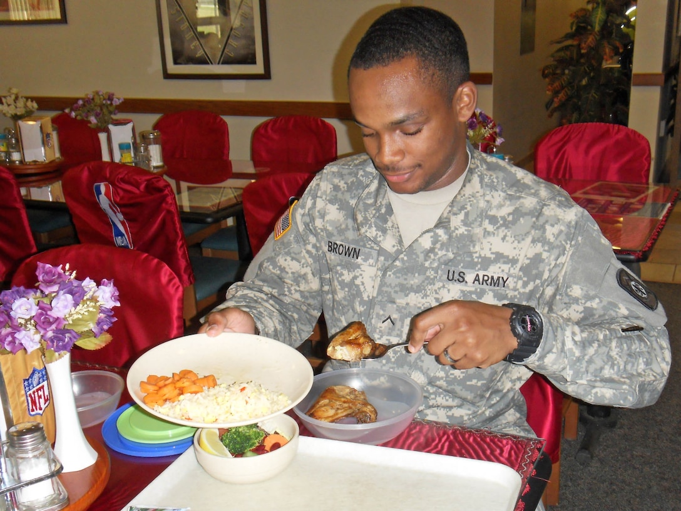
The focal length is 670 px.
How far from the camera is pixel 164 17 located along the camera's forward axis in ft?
16.6

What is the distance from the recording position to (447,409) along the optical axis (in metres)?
1.44

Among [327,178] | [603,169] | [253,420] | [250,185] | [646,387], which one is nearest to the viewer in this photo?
[253,420]

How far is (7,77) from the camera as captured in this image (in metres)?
5.88

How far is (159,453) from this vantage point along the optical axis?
3.65 ft

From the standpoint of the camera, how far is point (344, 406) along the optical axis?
45.8 inches

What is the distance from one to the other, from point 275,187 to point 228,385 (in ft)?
4.78

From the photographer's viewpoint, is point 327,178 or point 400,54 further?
point 327,178

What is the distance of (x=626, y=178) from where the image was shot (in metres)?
2.99

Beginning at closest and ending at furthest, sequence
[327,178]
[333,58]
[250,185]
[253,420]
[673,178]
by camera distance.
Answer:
[253,420]
[327,178]
[250,185]
[333,58]
[673,178]

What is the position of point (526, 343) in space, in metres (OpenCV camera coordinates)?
(0.32, 0.15, 1.15)

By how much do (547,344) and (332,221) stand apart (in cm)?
60

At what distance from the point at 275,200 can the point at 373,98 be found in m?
1.29

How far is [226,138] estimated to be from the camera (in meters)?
3.99

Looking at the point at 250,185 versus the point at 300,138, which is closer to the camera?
the point at 250,185

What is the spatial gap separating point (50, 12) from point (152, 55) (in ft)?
3.35

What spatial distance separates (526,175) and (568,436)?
1.47 meters

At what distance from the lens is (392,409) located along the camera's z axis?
1.24 metres

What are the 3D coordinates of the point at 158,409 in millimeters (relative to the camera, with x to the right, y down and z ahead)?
(-281, 237, 1039)

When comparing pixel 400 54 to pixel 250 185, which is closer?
pixel 400 54

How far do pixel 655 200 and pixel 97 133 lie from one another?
3170 mm

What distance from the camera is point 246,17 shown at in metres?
4.80

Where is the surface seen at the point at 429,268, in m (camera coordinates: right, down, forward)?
(0.19, 0.03, 1.44)
